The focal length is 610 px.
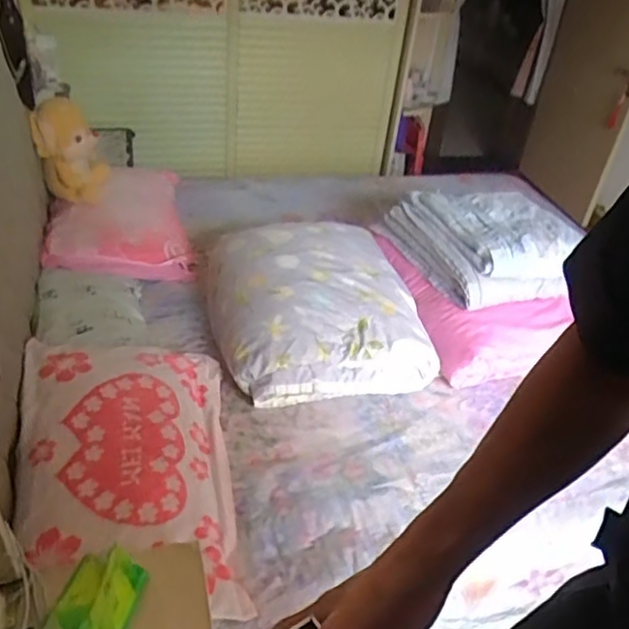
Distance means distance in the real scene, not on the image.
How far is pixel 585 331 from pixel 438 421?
47.33 inches

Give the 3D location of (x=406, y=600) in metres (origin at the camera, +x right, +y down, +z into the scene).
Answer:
(0.065, 0.201, 0.428)

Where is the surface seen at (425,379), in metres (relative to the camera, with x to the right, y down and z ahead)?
(0.296, 0.175, 1.627)

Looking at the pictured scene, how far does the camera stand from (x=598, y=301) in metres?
0.422

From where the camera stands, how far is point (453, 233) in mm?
1752

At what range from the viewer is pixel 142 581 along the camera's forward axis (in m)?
0.828

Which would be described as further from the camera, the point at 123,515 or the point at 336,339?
the point at 336,339

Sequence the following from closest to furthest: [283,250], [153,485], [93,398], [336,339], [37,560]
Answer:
[37,560]
[153,485]
[93,398]
[336,339]
[283,250]

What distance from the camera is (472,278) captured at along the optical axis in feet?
5.339

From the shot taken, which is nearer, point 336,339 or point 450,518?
point 450,518

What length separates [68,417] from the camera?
1.277 metres

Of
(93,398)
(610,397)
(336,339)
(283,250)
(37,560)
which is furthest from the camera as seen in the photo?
(283,250)

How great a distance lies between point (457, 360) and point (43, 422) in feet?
3.296

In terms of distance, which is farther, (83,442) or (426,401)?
(426,401)

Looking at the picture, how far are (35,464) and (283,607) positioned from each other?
1.788ft

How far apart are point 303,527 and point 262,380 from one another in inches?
15.02

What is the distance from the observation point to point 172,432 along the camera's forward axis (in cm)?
132.3

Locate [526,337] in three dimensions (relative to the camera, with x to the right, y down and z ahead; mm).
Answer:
(579, 62, 1658)

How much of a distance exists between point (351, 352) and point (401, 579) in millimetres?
1139

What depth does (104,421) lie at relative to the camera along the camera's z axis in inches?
50.20

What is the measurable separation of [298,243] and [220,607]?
1.074 m

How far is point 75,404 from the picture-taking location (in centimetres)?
131.1

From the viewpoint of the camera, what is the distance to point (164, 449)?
1259 millimetres
